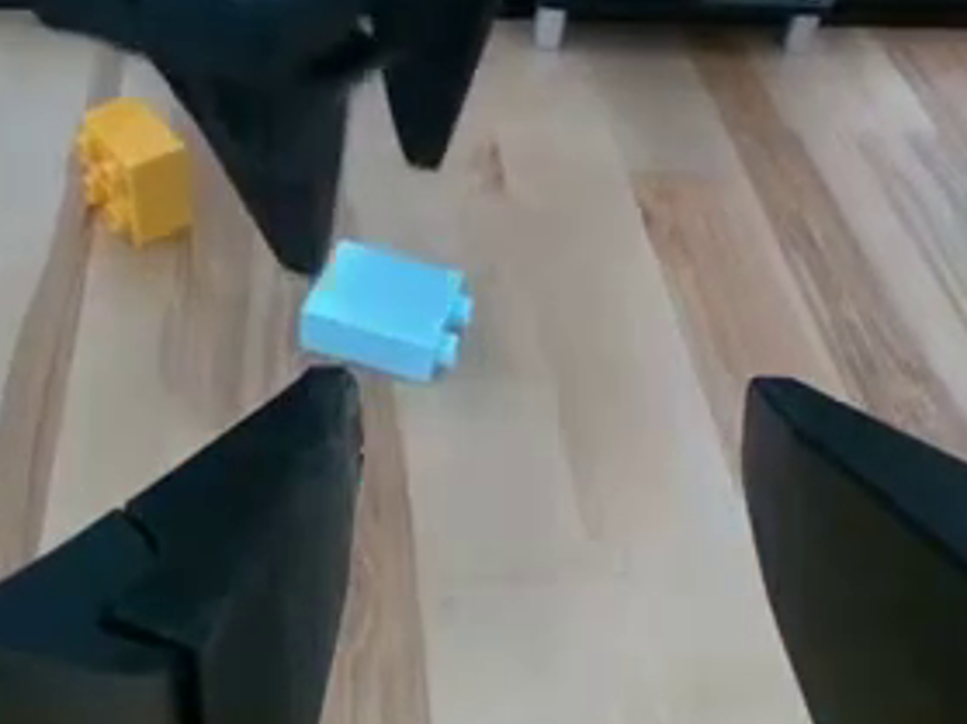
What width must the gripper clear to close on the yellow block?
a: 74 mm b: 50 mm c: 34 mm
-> c: 34 mm
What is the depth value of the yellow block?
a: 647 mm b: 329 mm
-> b: 329 mm
